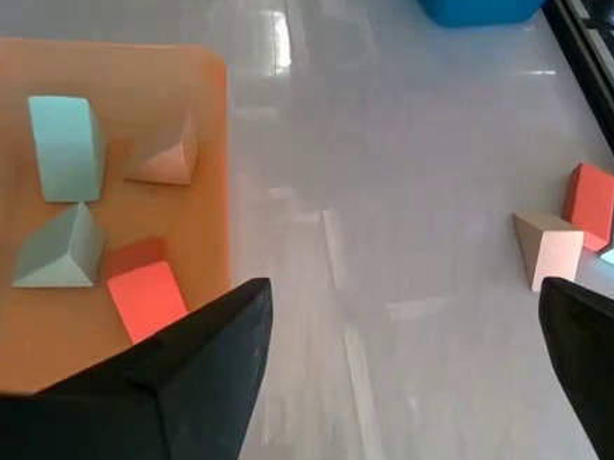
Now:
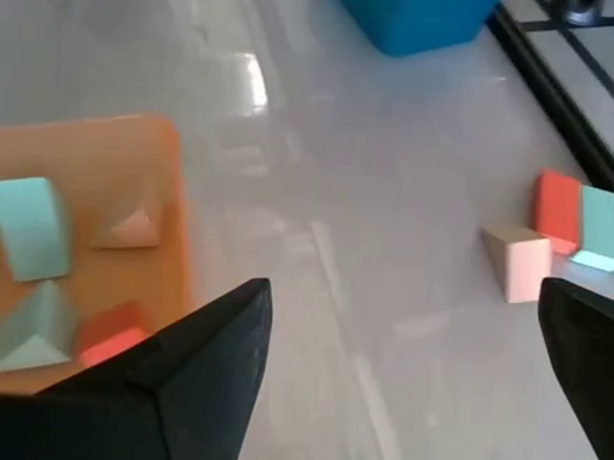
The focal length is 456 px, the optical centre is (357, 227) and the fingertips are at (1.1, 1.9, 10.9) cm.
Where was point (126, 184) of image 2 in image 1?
[166, 117]
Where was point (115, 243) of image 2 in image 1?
[147, 176]
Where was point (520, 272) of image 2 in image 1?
[549, 261]
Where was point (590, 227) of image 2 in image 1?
out of view
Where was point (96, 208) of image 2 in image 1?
[130, 138]
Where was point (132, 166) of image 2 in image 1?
[175, 99]
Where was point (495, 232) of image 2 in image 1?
[528, 218]
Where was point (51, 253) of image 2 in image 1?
[84, 176]
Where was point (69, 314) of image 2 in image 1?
[97, 241]
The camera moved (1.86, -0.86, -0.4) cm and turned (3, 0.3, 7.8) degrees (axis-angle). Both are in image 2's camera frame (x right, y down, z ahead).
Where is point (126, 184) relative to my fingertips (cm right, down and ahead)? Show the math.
In image 1: (166, 117)
Lens distortion: small
Corrected for the turn = (166, 117) rotated by (-3, -0.3, -7.8) degrees = (154, 168)
Disparity in x = 154 - 126 = 28 px
Pixels from centre = 154 - 357 = -203 px
Depth = (focal length * move right - pixels from centre * move ahead) / disparity = (456 * 1.86 - (-203) * (-0.4)) / 28 = (848.16 - 81.2) / 28 = 766.96 / 28 = 27.4 cm
Right of the camera = (x - centre x) * depth / focal length = (126 - 357) * 27.4 / 456 = -13.9 cm
Down from the camera = (y - centre y) * depth / focal length = (184 - 227) * 27.4 / 456 = -2.6 cm
From the fingertips = (right, down, depth) - fingertips = (-13.9, -2.6, 27.4) - (1.1, 1.9, 10.9) = (-15.0, -4.5, 16.5) cm
Between the fingers? no
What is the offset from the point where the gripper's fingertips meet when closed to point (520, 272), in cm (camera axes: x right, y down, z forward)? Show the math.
In image 1: (549, 261)
Lens distortion: small
Corrected for the turn = (549, 261) rotated by (-3, -0.3, -7.8) degrees = (551, 259)
Disparity in x = 551 - 520 = 31 px
Pixels from centre = 551 - 357 = 194 px
Depth = (focal length * move right - pixels from centre * move ahead) / disparity = (456 * 1.86 - 194 * (-0.4)) / 31 = (848.16 - (-77.6)) / 31 = 925.76 / 31 = 29.9 cm
Right of the camera = (x - centre x) * depth / focal length = (520 - 357) * 29.9 / 456 = 10.7 cm
Down from the camera = (y - centre y) * depth / focal length = (272 - 227) * 29.9 / 456 = 3.0 cm
From the fingertips = (right, down, depth) - fingertips = (10.7, 3.0, 29.9) - (1.1, 1.9, 10.9) = (9.6, 1.1, 19.0) cm
Between the fingers? no
